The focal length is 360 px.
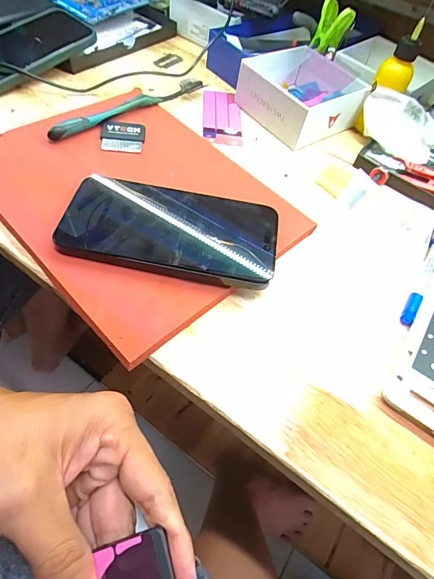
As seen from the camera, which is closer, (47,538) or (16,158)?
(47,538)

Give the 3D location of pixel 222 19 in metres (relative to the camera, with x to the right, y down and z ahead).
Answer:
(0.006, -0.308, 0.414)

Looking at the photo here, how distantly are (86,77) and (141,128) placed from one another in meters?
0.117

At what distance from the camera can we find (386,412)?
0.234 meters

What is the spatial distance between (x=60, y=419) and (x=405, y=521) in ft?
0.632

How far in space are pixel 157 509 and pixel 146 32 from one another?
535 mm

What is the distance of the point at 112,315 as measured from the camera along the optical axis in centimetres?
24.0

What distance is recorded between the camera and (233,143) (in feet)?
1.218

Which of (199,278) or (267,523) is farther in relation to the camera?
(267,523)

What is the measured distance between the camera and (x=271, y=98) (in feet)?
1.187

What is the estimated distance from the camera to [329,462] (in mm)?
214

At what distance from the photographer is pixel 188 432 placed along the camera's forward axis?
74.7cm

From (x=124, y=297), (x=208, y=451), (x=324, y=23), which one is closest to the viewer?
(x=124, y=297)

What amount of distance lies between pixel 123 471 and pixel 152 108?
1.103ft

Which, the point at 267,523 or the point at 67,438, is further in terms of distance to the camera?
the point at 267,523

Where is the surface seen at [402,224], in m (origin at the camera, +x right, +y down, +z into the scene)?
(0.167, -0.058, 0.327)

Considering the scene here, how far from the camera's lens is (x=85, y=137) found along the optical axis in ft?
1.089

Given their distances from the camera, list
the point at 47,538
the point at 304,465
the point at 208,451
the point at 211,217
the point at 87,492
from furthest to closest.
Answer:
the point at 208,451, the point at 211,217, the point at 304,465, the point at 87,492, the point at 47,538

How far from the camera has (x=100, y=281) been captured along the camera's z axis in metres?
0.253

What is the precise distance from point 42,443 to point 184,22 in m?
0.501

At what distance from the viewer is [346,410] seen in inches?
9.13

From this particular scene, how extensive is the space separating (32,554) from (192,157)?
0.987ft

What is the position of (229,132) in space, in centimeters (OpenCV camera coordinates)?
(1.3, -16.4, 37.8)
